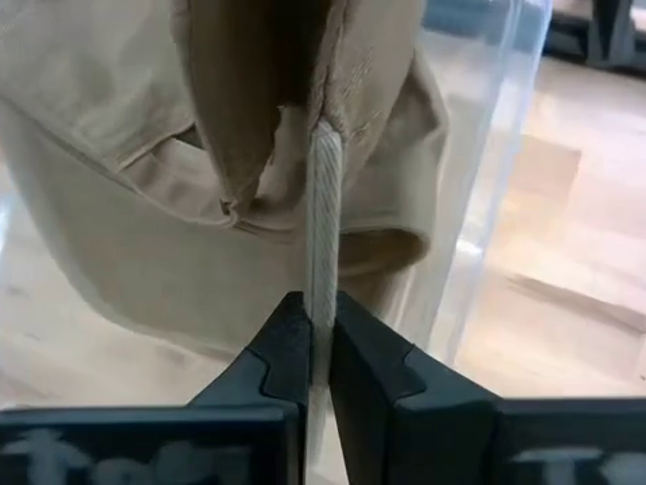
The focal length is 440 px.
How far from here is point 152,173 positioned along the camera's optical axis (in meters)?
0.167

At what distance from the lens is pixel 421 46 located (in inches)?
12.12

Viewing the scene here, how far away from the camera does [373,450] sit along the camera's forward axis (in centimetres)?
6.9

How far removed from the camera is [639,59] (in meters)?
0.285

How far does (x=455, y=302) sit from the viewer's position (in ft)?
0.989

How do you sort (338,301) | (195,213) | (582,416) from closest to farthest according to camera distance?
(582,416) → (338,301) → (195,213)

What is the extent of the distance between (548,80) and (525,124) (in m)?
0.032

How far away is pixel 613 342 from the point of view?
0.293m

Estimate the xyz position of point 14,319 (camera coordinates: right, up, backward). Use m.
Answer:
(-0.246, -0.062, -0.325)

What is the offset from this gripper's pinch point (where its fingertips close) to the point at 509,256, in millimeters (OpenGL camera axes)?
(122, 9, -191)

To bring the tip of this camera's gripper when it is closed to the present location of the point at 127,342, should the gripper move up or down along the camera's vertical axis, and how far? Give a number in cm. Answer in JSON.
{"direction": "down", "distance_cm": 5.7}

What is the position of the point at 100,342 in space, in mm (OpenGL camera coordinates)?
(-170, -77, -319)

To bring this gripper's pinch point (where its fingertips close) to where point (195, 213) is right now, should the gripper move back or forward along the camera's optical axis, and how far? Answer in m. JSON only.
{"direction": "forward", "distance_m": 0.056}

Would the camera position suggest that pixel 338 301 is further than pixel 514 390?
No

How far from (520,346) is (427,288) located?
69 millimetres

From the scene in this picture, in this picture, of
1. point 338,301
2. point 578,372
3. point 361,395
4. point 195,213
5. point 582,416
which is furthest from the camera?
point 578,372

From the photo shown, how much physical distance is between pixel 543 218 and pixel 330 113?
256 millimetres

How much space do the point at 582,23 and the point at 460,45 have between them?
70 mm

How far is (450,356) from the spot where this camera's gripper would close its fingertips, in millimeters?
216

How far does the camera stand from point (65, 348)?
321 millimetres

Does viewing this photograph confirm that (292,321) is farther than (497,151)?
No

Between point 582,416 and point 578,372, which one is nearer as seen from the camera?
point 582,416

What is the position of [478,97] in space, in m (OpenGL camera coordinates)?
(0.103, 0.097, -0.304)

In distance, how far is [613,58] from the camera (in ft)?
0.924

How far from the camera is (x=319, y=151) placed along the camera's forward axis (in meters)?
0.085

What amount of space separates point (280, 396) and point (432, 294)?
25.5 cm
